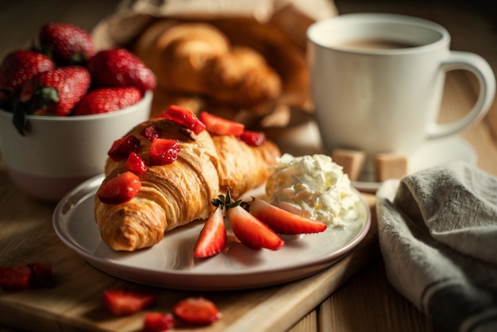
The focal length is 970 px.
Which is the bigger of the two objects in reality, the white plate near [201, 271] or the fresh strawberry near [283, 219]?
The white plate
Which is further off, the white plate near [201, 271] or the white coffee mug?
The white coffee mug
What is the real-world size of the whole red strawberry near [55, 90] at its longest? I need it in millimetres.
50 millimetres
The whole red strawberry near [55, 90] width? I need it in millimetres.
33 millimetres
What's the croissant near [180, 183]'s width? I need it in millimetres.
71 millimetres
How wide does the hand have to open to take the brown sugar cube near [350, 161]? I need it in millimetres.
20 millimetres
